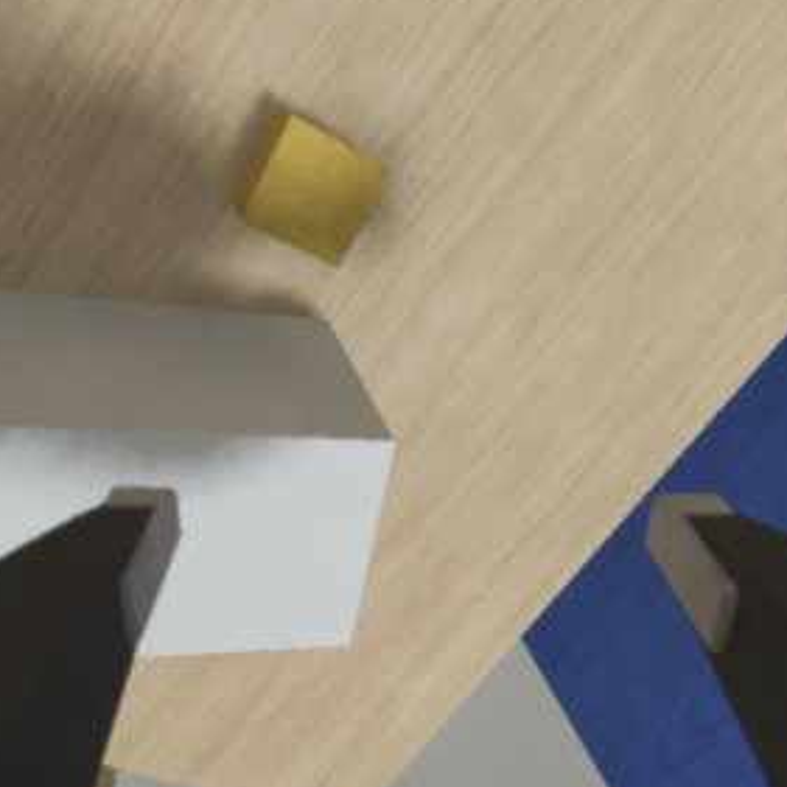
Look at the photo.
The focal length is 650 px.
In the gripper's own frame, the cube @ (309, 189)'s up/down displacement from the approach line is 37 millimetres up.
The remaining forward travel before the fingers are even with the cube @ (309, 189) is 87 millimetres.
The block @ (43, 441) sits 127 millimetres from the camera.
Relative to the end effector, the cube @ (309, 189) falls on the left.
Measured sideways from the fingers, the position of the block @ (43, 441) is 71 millimetres to the left.
